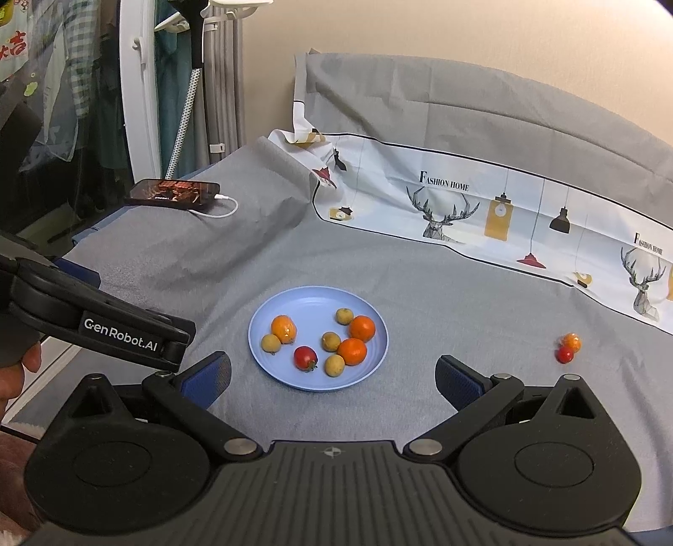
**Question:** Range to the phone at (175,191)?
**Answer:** Approximately 0.440 m.

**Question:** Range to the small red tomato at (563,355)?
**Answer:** Approximately 0.410 m.

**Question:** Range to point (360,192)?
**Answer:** Approximately 0.785 m.

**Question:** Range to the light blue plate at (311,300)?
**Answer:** Approximately 0.496 m.

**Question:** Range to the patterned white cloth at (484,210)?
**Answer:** Approximately 0.690 m.

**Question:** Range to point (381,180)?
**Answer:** Approximately 0.754 m.

